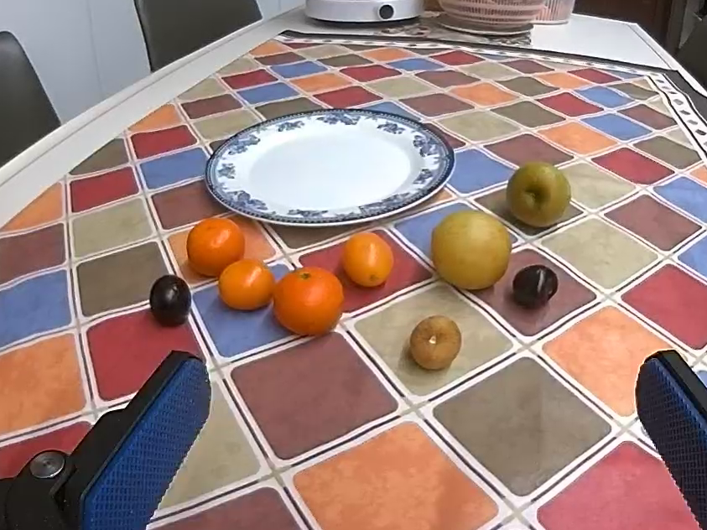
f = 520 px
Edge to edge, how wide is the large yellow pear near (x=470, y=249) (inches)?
Something like 1.9in.

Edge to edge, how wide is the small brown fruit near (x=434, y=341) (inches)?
Something like 1.1in.

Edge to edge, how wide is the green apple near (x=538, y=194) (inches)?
Something like 1.9in.

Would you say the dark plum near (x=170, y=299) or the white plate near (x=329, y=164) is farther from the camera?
It would be the white plate.

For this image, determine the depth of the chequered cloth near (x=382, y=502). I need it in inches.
The depth is 7.8in.

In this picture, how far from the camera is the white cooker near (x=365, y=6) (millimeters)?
It's 925mm away.

